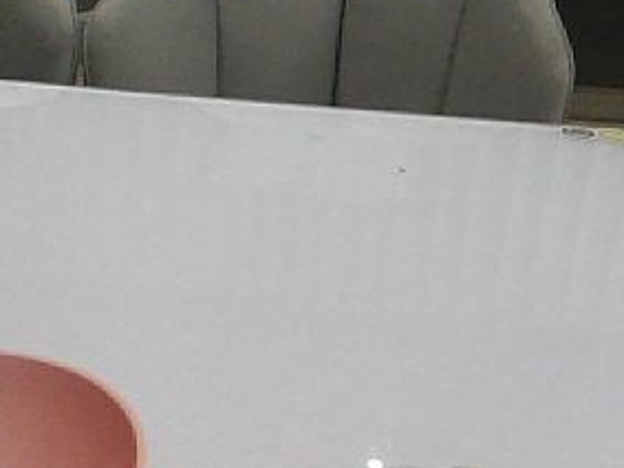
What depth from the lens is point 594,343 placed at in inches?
21.79

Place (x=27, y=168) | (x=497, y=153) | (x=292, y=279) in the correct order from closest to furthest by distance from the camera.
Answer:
(x=292, y=279) < (x=27, y=168) < (x=497, y=153)

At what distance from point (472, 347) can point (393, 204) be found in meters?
0.181

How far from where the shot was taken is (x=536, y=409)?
49.4 centimetres

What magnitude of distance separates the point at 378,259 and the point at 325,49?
56.9 centimetres

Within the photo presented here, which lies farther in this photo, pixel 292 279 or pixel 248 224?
pixel 248 224

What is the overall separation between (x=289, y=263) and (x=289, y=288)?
31 millimetres

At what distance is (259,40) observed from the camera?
1.141 meters

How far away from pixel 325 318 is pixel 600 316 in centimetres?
15.0

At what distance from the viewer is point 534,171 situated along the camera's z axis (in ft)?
2.534

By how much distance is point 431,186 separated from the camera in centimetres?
73.5

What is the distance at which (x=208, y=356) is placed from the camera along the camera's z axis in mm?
518

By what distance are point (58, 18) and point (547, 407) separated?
728mm

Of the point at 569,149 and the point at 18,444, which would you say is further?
the point at 569,149

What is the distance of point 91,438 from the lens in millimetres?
386

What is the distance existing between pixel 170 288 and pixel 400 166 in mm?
244

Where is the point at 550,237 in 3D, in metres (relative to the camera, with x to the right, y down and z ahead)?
(0.147, 0.002, 0.671)

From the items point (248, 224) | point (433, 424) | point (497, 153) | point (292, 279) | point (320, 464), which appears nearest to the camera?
point (320, 464)

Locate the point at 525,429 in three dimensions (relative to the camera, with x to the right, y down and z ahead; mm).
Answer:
(95, 86, 479)

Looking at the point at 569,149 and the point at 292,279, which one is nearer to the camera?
the point at 292,279

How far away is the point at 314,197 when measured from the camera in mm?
707

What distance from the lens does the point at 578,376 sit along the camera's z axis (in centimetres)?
52.3

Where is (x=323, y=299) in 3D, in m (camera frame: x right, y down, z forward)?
(0.006, 0.035, 0.580)
